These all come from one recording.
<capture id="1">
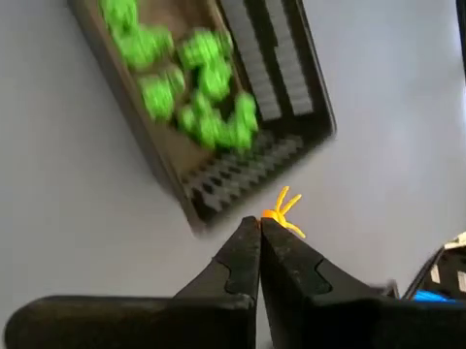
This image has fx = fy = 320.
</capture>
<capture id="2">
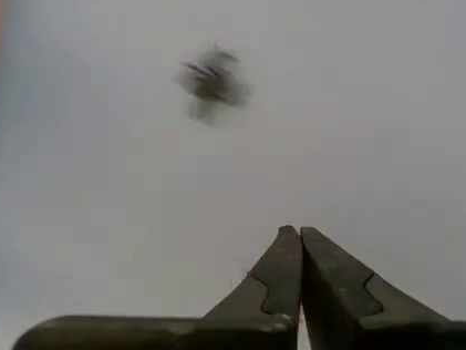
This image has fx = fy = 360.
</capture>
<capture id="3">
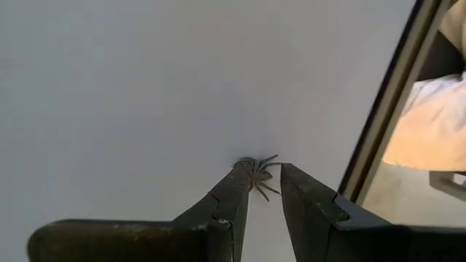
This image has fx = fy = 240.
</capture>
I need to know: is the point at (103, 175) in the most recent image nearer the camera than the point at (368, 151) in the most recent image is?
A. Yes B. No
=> A. Yes
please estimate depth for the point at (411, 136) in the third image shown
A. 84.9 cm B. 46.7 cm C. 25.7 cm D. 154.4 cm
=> B. 46.7 cm
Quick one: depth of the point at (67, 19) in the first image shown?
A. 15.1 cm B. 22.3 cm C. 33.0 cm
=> A. 15.1 cm
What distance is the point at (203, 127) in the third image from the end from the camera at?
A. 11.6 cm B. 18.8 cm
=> B. 18.8 cm
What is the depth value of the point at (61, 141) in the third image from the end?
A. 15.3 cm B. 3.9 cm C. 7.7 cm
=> A. 15.3 cm
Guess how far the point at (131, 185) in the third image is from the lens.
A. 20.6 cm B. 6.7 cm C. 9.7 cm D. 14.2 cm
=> D. 14.2 cm
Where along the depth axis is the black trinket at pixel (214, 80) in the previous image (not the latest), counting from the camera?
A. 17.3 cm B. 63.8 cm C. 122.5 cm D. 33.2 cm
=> A. 17.3 cm
